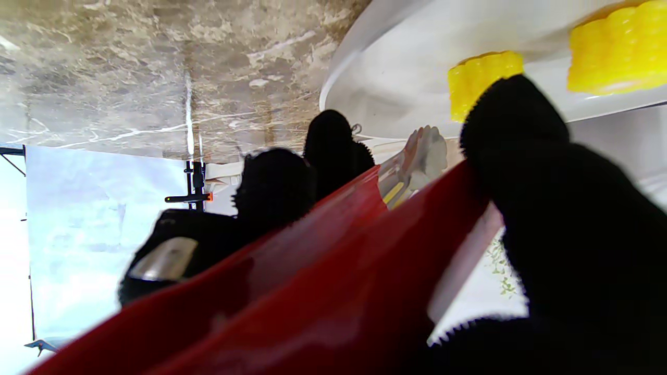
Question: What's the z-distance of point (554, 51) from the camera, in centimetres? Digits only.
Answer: 17.0

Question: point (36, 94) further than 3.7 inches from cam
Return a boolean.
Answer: True

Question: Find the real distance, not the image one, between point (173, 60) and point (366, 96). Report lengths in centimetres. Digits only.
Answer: 12.6

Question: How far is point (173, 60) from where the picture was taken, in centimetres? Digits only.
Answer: 16.7

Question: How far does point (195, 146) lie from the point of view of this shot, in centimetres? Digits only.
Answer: 40.6

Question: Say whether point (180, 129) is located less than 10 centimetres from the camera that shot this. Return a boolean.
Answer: False

